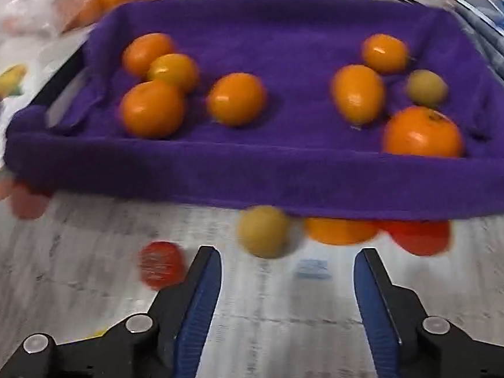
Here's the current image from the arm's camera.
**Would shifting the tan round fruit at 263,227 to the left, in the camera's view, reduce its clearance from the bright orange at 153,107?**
yes

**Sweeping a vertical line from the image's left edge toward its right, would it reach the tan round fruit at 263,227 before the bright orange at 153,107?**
no

